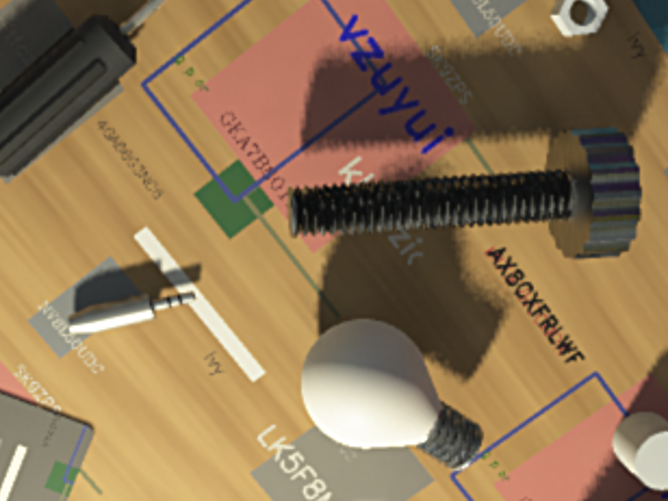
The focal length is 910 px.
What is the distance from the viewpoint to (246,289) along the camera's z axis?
0.290m

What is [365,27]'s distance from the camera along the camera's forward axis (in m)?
0.278

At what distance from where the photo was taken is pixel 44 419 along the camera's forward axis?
0.948 ft

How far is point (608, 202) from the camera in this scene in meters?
0.260

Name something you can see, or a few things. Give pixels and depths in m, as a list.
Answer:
- bulb (382,395): 0.263 m
- bolt (569,196): 0.270 m
- plug (122,313): 0.277 m
- screwdriver (72,76): 0.250 m

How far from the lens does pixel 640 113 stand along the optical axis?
29.6 cm

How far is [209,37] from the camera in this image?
0.892 ft

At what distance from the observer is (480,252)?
0.978 feet

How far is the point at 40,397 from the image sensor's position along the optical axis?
28.8cm
